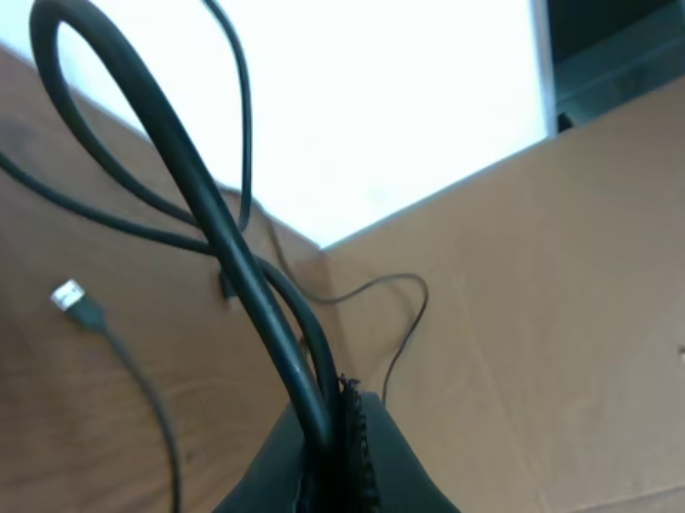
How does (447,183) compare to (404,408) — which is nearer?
(404,408)

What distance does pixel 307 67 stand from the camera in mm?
408

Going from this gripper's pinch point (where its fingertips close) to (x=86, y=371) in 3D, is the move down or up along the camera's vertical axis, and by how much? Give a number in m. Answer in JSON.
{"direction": "down", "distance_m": 0.035}

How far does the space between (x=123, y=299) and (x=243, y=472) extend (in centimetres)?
16.1

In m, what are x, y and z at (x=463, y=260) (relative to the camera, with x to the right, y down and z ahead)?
(0.158, 0.005, 0.612)

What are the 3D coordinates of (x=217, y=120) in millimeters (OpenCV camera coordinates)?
(-118, -128, 434)

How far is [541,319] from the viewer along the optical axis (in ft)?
1.775

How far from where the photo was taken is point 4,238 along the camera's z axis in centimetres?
26.5

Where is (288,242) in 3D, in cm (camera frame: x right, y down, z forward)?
(-7.2, -1.8, 62.1)

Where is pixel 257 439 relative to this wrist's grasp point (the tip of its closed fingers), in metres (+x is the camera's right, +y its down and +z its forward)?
(-0.070, 0.122, 0.296)

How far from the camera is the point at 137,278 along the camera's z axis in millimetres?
347

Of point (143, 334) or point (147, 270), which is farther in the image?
point (147, 270)

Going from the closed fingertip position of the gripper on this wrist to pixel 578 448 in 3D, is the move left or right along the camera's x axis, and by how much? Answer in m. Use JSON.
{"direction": "right", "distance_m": 0.250}

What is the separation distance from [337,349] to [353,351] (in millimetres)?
44

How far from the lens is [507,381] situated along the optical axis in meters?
0.539

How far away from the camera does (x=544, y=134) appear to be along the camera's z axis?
591 millimetres

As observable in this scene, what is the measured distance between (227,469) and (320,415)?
1.037ft

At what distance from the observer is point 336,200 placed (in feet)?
1.976

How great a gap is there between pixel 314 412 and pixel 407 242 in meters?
0.600

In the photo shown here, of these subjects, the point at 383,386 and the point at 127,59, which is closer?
the point at 127,59

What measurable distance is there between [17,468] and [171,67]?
29.9 centimetres

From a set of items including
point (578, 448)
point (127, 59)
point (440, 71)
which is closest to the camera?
point (127, 59)

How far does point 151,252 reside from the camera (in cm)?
37.4

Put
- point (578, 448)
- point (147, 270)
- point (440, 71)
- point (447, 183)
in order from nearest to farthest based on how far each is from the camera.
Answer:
point (147, 270) → point (440, 71) → point (578, 448) → point (447, 183)

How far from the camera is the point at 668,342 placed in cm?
47.5

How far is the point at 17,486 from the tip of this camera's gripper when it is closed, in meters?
0.209

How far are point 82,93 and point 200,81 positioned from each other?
0.095 metres
